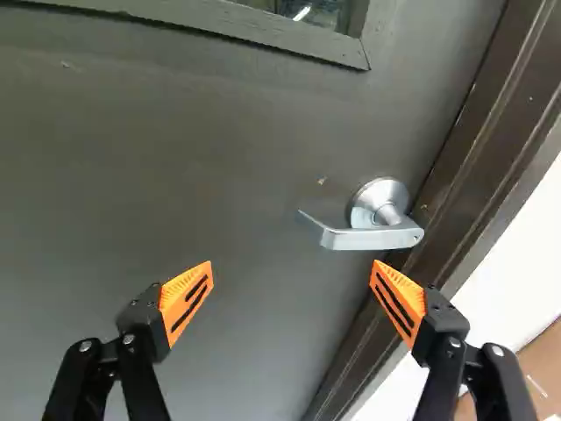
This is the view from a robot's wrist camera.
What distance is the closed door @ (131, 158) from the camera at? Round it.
about 7 in
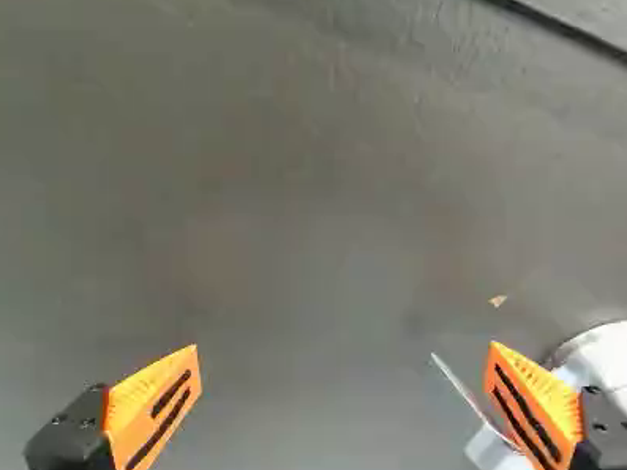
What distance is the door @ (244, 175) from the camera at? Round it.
about 6 in
